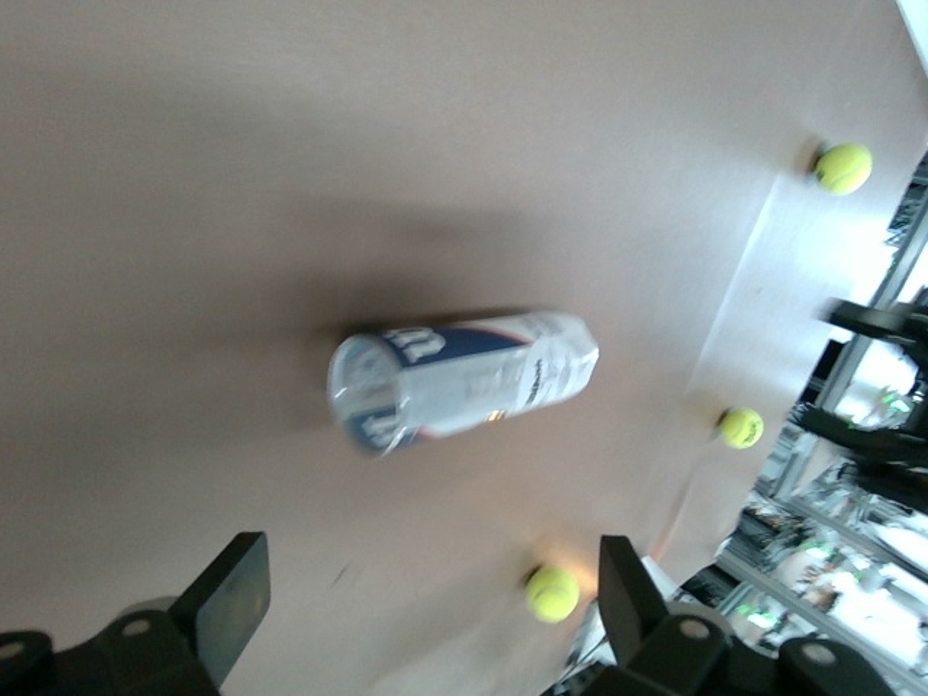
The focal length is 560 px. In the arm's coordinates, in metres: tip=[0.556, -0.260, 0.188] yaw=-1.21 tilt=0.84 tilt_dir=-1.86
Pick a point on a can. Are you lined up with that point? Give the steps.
Can: pixel (464, 382)
Going straight down, the gripper lands at: (193, 329)
Error right in the picture ≈ 0.128 m
Error up in the picture ≈ -0.062 m
Picture right, in the arm's axes = (cos(yaw), sin(yaw)) = (cos(-1.21), sin(-1.21)) = (0.353, -0.936)
Picture up, in the arm's axes = (-sin(yaw), cos(yaw)) = (0.936, 0.353)
Move = error right * picture right + error up * picture up = 0.128 * (0.353, -0.936) + (-0.062) * (0.936, 0.353) = (-0.013, -0.142) m
Target = tip + move = (0.556, -0.260) + (-0.013, -0.142) = (0.543, -0.402) m
Distance to move = sqrt((-0.013)^2 + (-0.142)^2) = 0.143 m
Lined up (within 0.02 m)? 0.143 >= 0.02, so no
